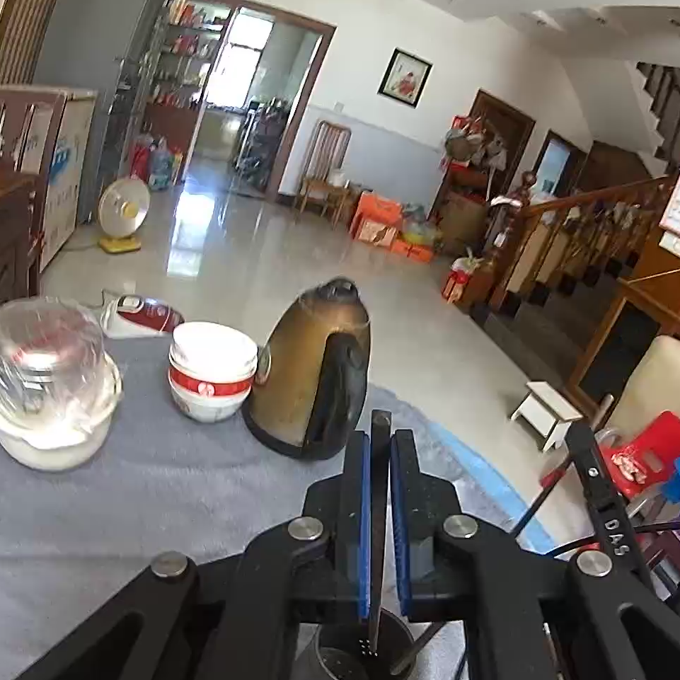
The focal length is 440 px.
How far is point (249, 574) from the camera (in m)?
0.07
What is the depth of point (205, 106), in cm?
393.0
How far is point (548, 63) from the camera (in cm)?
442.4
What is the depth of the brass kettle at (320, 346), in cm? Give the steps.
Real span ≈ 24.5 cm
Edges: (288, 455), (342, 277)
Span in the image = √((342 - 288)² + (455 - 277)²) = 186 px
Distance from the camera = focal length × real span / span in the image = 440 × 24.5 / 186 = 58.0 cm
